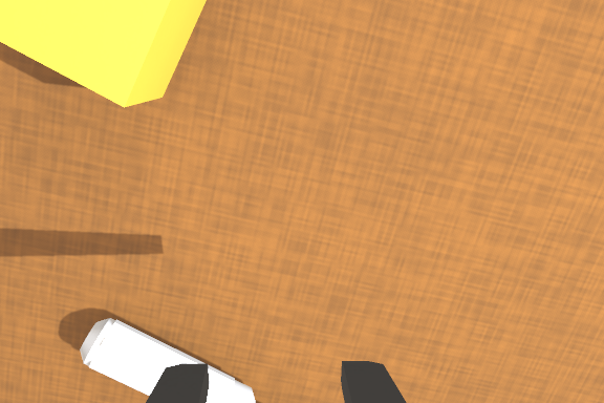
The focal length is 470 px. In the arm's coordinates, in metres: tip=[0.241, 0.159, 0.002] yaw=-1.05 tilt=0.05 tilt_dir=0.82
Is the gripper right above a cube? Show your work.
Cube: at (94, 24)
Spot straight below the gripper: (276, 254)
Offset right in the image ≈ -0.037 m
Offset up in the image ≈ 0.065 m
Image right, in the arm's axes = (cos(yaw), sin(yaw)) = (cos(-1.05), sin(-1.05)) = (0.498, -0.867)
Image up, in the arm's axes = (-sin(yaw), cos(yaw)) = (0.867, 0.498)
Move = offset right × image right + offset up × image up = -0.037 × (0.498, -0.867) + 0.065 × (0.867, 0.498) = (0.038, 0.064) m
Target = tip + move = (0.241, 0.159) + (0.038, 0.064) = (0.279, 0.223) m
Length of the move = √(0.038² + 0.064²) = 0.074 m
Lined up (within 0.02 m)? 0.074 ≥ 0.02, so no
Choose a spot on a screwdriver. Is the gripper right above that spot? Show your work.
Screwdriver: at (225, 394)
Spot straight below the gripper: (276, 254)
Offset right in the image ≈ -0.016 m
Offset up in the image ≈ -0.043 m
Image right, in the arm's axes = (cos(yaw), sin(yaw)) = (cos(-1.05), sin(-1.05)) = (0.498, -0.867)
Image up, in the arm's axes = (-sin(yaw), cos(yaw)) = (0.867, 0.498)
Move = offset right × image right + offset up × image up = -0.016 × (0.498, -0.867) + (-0.043) × (0.867, 0.498) = (-0.045, -0.008) m
Target = tip + move = (0.241, 0.159) + (-0.045, -0.008) = (0.196, 0.151) m
Length of the move = √((-0.045)² + (-0.008)²) = 0.046 m
Lined up (within 0.02 m)? 0.046 ≥ 0.02, so no
